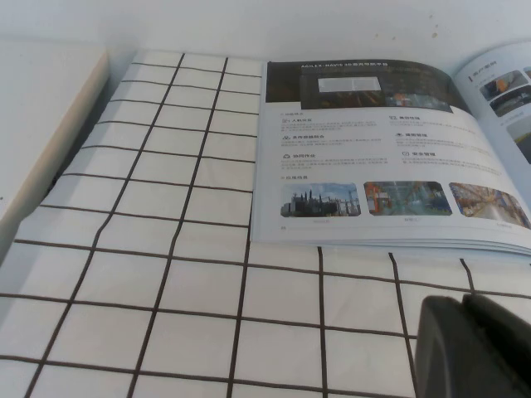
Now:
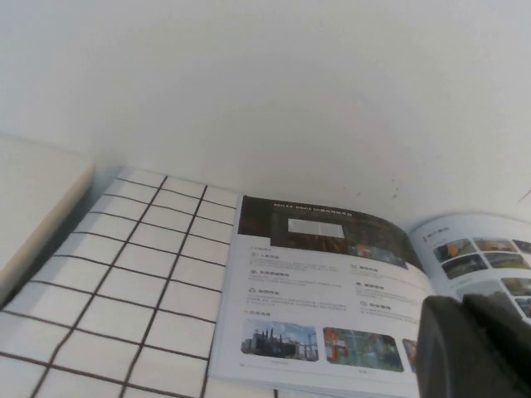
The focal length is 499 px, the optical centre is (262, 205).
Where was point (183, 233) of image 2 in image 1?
[209, 109]
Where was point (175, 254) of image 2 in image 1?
[203, 132]
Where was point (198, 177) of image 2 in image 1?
[218, 50]
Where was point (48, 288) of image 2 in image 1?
[81, 179]
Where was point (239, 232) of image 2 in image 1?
[267, 101]
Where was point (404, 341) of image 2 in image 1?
[451, 184]
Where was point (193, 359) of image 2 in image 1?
[234, 228]
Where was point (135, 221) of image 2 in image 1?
[158, 104]
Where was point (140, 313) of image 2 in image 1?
[176, 191]
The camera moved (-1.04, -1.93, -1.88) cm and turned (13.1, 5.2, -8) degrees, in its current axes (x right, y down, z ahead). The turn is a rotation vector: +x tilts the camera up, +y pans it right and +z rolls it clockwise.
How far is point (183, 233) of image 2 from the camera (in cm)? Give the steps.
In image 1: (209, 109)
Lens distortion: small
Corrected for the turn = (209, 109) rotated by (-13.1, -5.2, 8) degrees = (170, 214)
Parallax in y = 214 − 233 = -19 px
Pixels from centre = 214 − 205 = 9 px
Depth = (focal length × move down − pixels from centre × move ahead) ÷ parallax = (499 × (-1.93) − 9 × (-1.88)) ÷ (-19) = (-963.07 − (-16.92)) ÷ (-19) = -946.15 ÷ (-19) = 49.8 cm
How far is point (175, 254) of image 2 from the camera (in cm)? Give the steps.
In image 1: (203, 132)
Lens distortion: small
Corrected for the turn = (203, 132) rotated by (-13.1, -5.2, 8) degrees = (160, 235)
Parallax in y = 235 − 254 = -19 px
Pixels from centre = 235 − 205 = 30 px
Depth = (focal length × move down − pixels from centre × move ahead) ÷ parallax = (499 × (-1.93) − 30 × (-1.88)) ÷ (-19) = (-963.07 − (-56.4)) ÷ (-19) = -906.67 ÷ (-19) = 47.7 cm
